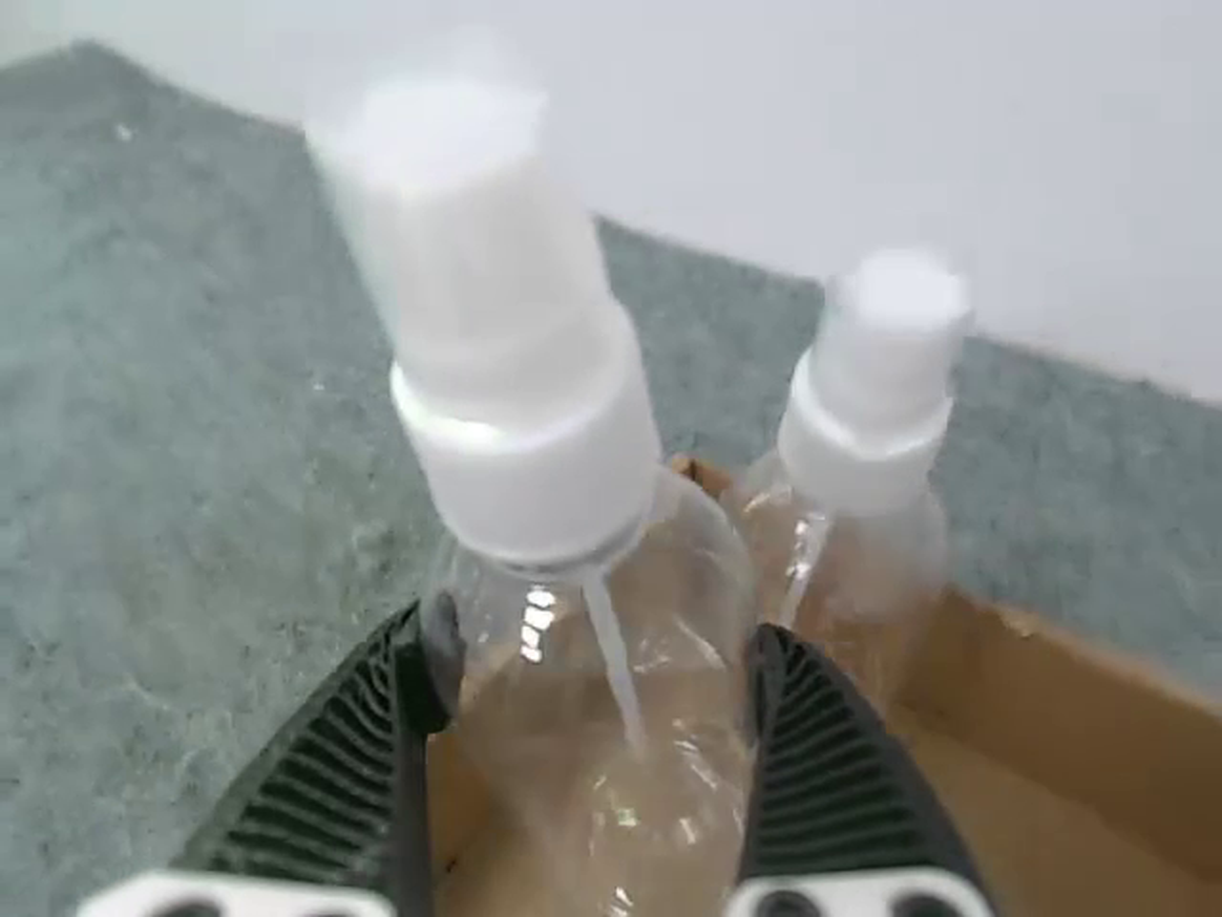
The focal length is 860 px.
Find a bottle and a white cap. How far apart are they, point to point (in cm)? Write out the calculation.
Bottle: at (837, 511), depth ≈ 13.5 cm
White cap: at (867, 411), depth ≈ 11.6 cm
Gap in the image plane ≈ 1.5 cm
Depth gap = 13.5 − 11.6 = 1.9 cm
Total distance = √(gap in the image plane² + depth gap²) = √(1.5² + 1.9²) = 2.4 cm
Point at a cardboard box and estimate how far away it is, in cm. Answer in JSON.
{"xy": [1072, 765], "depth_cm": 19.1}
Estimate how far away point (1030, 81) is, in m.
0.269
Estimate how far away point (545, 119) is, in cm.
36.4
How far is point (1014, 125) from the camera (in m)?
0.280
